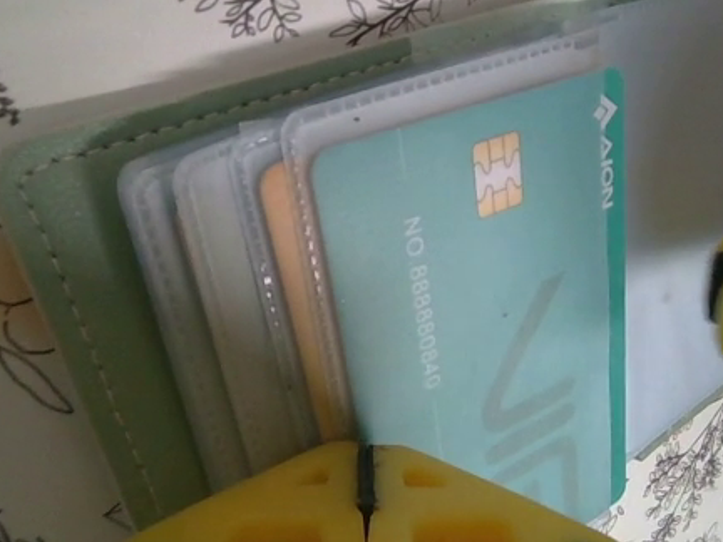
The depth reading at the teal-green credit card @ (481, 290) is 10 cm.
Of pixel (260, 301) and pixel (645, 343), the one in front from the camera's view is pixel (260, 301).
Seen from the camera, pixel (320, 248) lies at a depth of 8 cm.
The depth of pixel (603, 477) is 13 cm.
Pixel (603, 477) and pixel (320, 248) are 8 cm apart.
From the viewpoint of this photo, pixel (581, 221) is 10 cm away.
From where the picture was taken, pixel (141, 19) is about 8 cm away.
